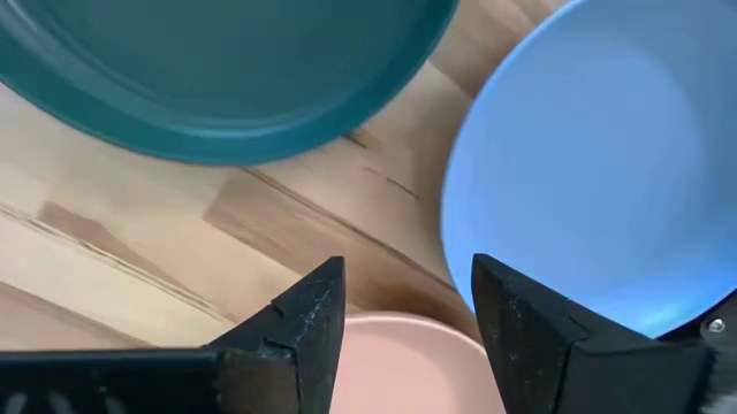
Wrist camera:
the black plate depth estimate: not found
